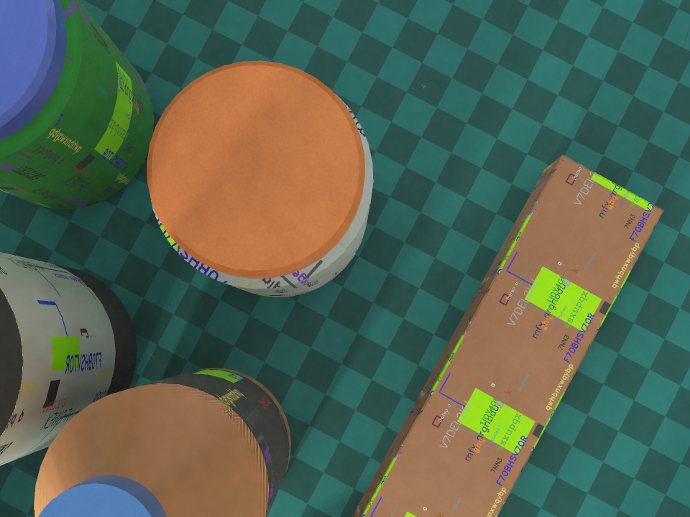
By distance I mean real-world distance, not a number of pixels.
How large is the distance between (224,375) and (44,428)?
0.084 metres

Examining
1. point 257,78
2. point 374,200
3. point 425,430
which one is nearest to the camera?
point 257,78

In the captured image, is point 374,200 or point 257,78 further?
point 374,200

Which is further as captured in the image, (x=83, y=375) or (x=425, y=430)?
(x=425, y=430)

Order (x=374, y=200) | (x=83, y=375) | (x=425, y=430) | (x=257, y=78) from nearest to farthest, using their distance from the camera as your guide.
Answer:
1. (x=257, y=78)
2. (x=83, y=375)
3. (x=425, y=430)
4. (x=374, y=200)

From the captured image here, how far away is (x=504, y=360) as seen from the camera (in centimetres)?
38.7

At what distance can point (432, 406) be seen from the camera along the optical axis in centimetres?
38.5

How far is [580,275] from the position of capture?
0.389 meters

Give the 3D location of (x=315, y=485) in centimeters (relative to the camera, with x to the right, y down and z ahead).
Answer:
(-1.3, 9.9, 42.1)

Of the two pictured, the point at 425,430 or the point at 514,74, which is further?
the point at 514,74

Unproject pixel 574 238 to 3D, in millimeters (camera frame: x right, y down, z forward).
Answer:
(92, -8, 390)

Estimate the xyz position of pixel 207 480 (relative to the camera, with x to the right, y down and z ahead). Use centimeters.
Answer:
(-3.7, 6.0, 26.2)

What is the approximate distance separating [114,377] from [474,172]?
177 mm

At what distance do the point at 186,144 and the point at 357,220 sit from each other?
0.206 ft

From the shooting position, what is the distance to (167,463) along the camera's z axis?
0.836 feet

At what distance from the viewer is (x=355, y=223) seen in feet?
1.087

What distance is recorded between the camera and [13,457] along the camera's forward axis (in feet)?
1.041

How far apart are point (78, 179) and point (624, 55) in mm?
243

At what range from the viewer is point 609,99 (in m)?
0.433

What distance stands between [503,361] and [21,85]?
20.8 centimetres

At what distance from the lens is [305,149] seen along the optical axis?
1.034ft

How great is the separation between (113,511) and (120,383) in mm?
184

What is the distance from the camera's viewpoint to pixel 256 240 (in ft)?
1.028
